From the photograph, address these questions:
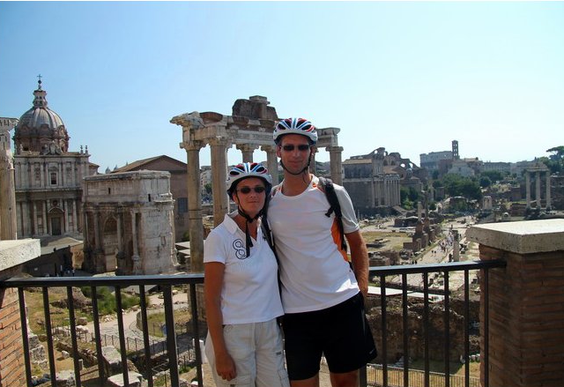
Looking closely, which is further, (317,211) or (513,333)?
(513,333)

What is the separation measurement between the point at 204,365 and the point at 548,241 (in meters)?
9.92

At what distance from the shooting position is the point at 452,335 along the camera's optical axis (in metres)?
15.1

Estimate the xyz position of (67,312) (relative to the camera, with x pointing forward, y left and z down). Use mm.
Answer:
(19693, 8798, 4878)

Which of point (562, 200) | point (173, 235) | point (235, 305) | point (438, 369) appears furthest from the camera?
point (562, 200)

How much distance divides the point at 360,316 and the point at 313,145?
4.03 feet

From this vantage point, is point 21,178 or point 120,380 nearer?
point 120,380

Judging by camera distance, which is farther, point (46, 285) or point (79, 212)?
point (79, 212)

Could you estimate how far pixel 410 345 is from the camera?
1491cm

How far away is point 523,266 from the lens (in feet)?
11.9

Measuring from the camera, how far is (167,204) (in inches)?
1258

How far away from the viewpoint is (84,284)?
11.6ft

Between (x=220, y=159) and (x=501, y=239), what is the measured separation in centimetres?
1118

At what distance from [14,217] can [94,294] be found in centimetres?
1587

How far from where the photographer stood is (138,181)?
102 feet

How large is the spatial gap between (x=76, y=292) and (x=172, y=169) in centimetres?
2728

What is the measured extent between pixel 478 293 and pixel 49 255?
2663 cm

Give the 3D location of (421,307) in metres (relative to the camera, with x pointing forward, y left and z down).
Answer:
(15.84, -4.63, 3.77)

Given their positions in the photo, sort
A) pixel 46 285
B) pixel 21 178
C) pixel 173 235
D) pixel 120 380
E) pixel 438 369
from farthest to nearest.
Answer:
pixel 21 178, pixel 173 235, pixel 438 369, pixel 120 380, pixel 46 285

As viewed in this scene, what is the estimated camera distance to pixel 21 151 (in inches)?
1763

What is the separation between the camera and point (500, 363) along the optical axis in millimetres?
3917

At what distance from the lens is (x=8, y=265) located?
138 inches

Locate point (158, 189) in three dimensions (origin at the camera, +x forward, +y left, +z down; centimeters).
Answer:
(3177, 819, -29)
